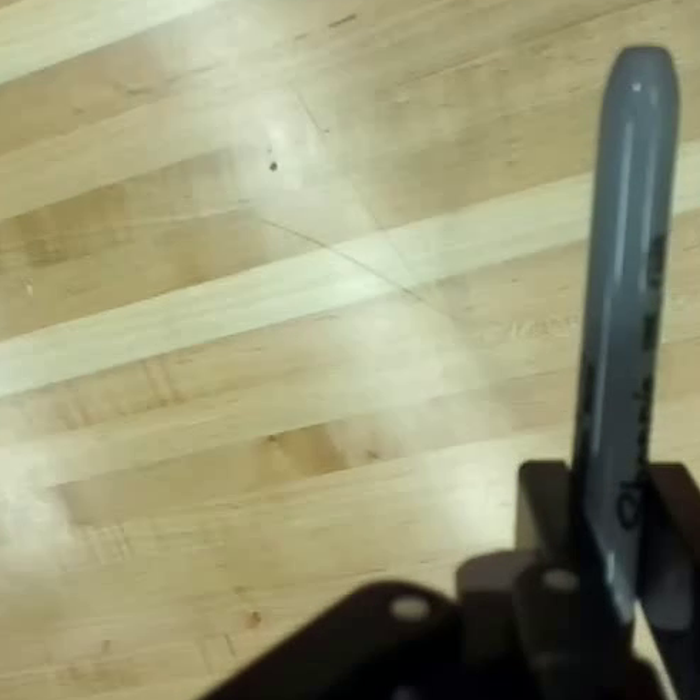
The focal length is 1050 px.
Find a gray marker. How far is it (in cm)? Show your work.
Location: (639, 126)
Edges: (583, 330), (657, 337)
Size in pixels = √((657 - 583)² + (337 - 330)²) = 74 px
Actual size ≈ 1.1 cm
Depth = focal length · actual size / size in pixels = 1050 · 1.1 / 74 = 15.6 cm
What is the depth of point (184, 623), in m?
0.551
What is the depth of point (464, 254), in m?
0.424
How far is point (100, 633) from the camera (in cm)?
56.4
